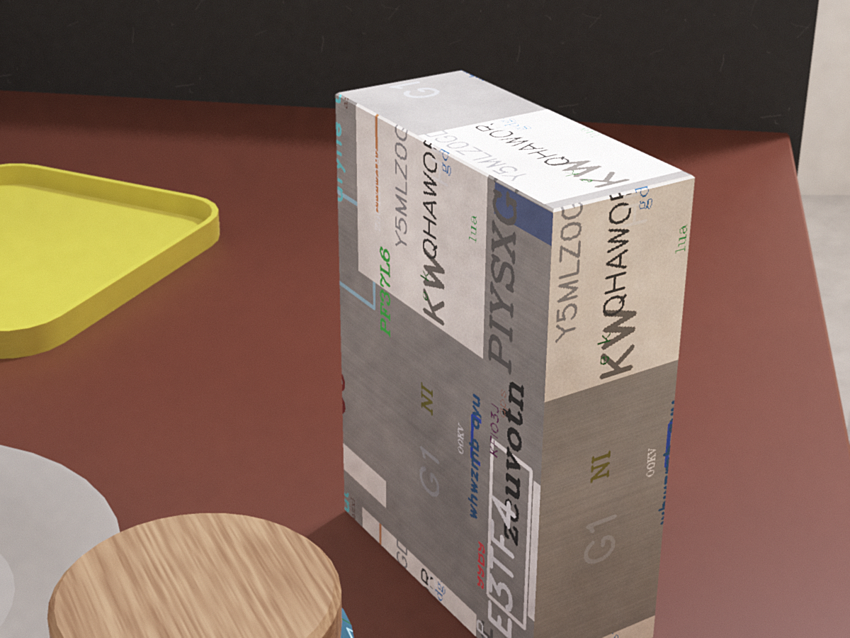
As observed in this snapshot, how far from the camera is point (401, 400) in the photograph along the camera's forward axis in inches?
23.78

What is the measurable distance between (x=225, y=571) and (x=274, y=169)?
0.692 m

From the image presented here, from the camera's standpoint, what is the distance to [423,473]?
1.976 feet

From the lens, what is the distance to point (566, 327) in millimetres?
504

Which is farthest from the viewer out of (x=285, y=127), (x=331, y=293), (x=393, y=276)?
(x=285, y=127)

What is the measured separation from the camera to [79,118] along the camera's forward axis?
117.3cm

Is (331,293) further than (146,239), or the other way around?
(146,239)

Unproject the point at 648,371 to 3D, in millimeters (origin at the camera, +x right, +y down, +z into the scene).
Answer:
(80, 19, 535)

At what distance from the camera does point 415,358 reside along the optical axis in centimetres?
58.5

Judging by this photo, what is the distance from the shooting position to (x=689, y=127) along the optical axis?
1.161 meters

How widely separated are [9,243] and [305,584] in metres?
0.600

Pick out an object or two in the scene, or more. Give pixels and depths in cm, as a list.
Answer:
- box (508, 353): 52.4 cm

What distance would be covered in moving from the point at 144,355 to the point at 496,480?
0.319 meters

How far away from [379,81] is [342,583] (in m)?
0.631

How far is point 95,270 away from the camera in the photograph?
0.907 m

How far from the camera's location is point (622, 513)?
0.557 metres

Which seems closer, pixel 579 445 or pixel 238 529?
pixel 238 529

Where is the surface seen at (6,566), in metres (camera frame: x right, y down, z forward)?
(-0.178, 0.105, 0.632)
